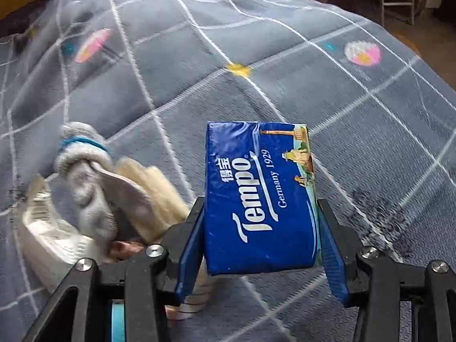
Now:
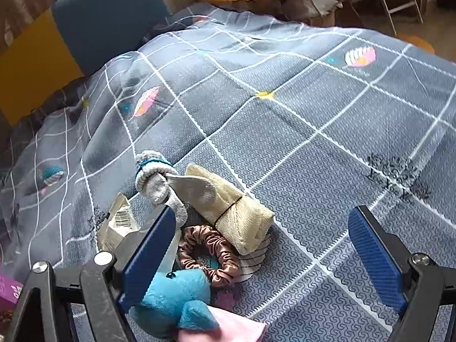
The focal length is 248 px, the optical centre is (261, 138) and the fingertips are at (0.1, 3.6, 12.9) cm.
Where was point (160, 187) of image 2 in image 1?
[84, 183]
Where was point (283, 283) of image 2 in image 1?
[229, 331]
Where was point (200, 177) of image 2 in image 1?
[135, 185]
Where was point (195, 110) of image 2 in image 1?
[148, 69]
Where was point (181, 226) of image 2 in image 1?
[106, 241]
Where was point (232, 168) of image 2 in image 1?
[179, 164]
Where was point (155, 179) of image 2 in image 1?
[79, 169]
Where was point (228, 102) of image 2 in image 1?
[190, 68]
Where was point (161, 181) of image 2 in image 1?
[86, 175]
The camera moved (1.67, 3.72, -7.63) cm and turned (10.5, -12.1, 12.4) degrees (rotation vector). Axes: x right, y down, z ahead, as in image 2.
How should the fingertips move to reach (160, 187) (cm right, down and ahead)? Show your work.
Match in image 1: (84, 183)
Lens distortion: too large to triangulate
Estimated depth ~ 24.3 cm
Right of the camera ~ -10.6 cm
Down from the camera ~ 5.2 cm
Offset = (right, down, depth) - fingertips = (-10.6, 5.2, 24.3) - (0.1, 3.6, 12.9) = (-10.7, 1.6, 11.4) cm
Between the fingers? no
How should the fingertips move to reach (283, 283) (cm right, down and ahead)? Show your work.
Match in image 1: (229, 331)
Lens distortion: too large to triangulate
Estimated depth ~ 18.4 cm
Right of the camera ~ 1.9 cm
Down from the camera ~ 12.3 cm
Offset = (right, down, depth) - fingertips = (1.9, 12.3, 18.4) - (0.1, 3.6, 12.9) = (1.8, 8.7, 5.5) cm
Between the fingers? no
